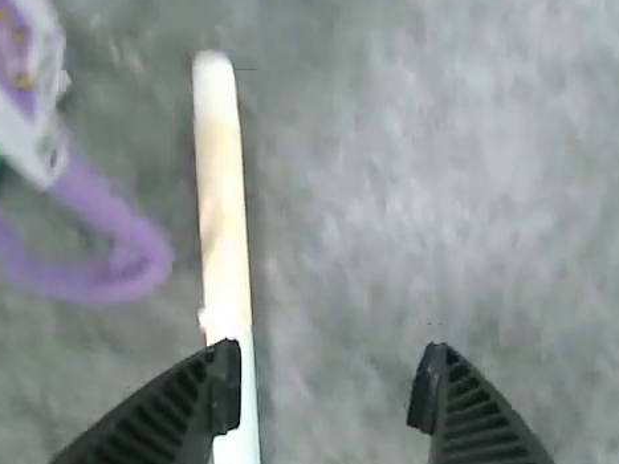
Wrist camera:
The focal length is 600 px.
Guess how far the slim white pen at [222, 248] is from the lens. I'd say 15.8 cm.
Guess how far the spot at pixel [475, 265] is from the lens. I'd say 17.0 cm.
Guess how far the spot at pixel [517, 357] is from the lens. I'd say 16.8 cm.
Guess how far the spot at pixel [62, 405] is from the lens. I'd say 16.2 cm.
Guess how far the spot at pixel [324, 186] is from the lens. I'd say 17.0 cm.
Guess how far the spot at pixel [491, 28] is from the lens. I'd say 17.7 cm.
